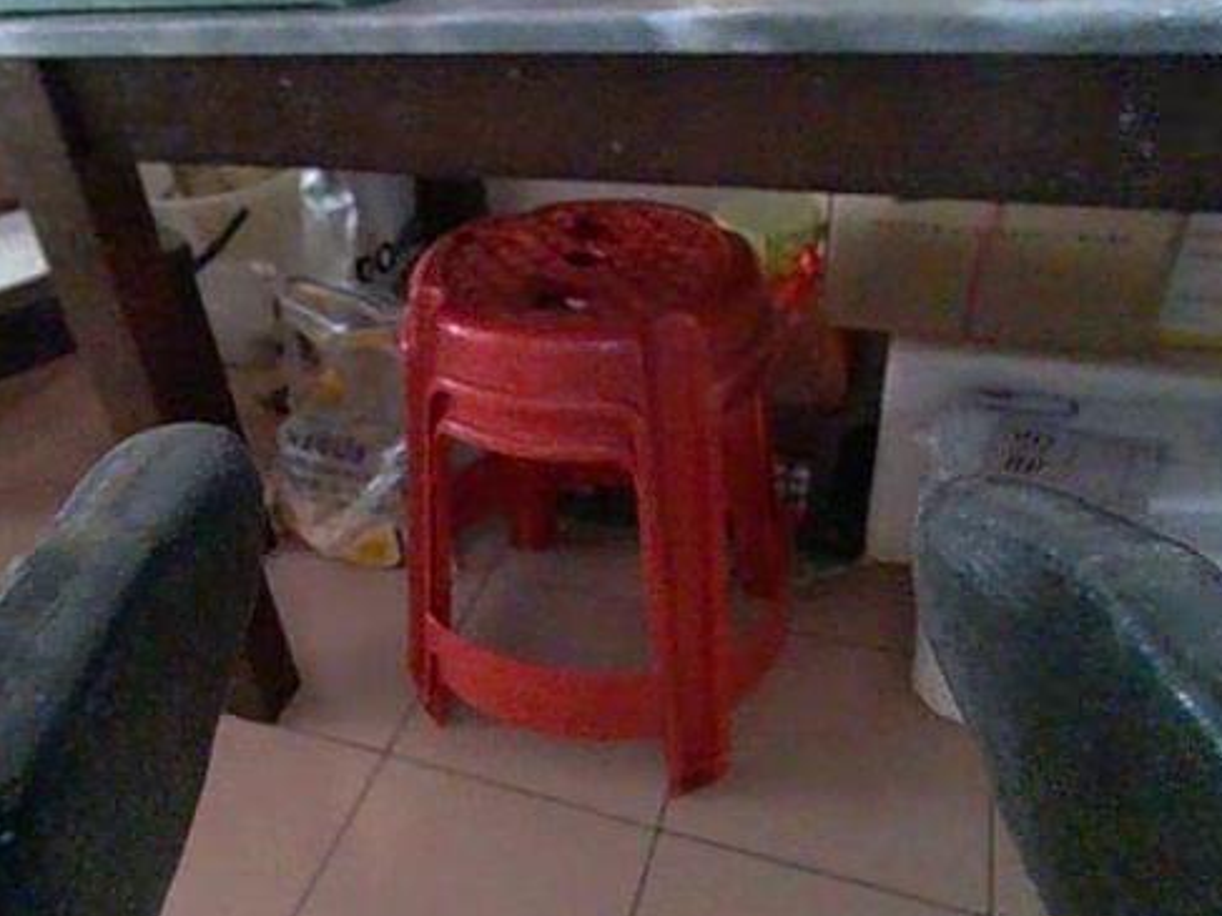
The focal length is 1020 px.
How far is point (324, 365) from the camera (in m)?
1.044
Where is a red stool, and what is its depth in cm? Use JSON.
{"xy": [585, 340], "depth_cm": 72.8}
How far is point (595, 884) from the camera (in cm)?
87.0
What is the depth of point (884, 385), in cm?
103.0
